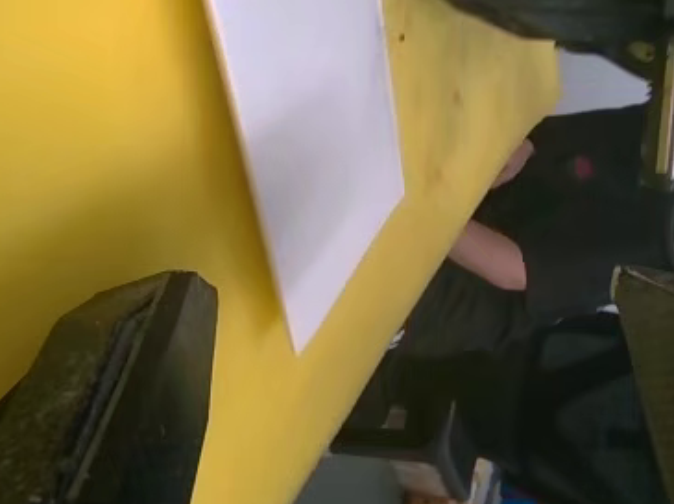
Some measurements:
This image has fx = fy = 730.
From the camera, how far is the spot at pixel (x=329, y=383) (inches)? I'd say 6.1 in.
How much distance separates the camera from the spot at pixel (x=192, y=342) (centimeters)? The camera is 8.7 cm from the spot at pixel (x=192, y=342).
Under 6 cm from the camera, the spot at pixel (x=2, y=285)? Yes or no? No.
